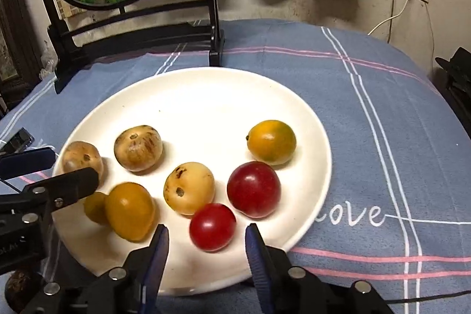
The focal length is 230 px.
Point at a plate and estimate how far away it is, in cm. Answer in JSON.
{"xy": [203, 111], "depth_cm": 25.2}
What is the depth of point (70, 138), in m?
0.215
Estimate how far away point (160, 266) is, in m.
0.097
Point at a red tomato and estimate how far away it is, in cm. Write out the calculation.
Position in the image: (213, 222)
Endpoints: (195, 245), (230, 209)
Size in pixels = √((230 - 195)² + (245 - 209)²) = 50 px
Real size ≈ 3.2 cm
Distance = focal length · real size / size in pixels = 230 · 3.2 / 50 = 14.7 cm
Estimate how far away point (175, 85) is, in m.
0.268
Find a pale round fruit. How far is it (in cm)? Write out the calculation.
Position in the image: (188, 188)
Endpoints: (167, 203), (211, 172)
Size in pixels = √((211 - 167)² + (203 - 172)²) = 54 px
Real size ≈ 3.8 cm
Distance = focal length · real size / size in pixels = 230 · 3.8 / 54 = 16.2 cm
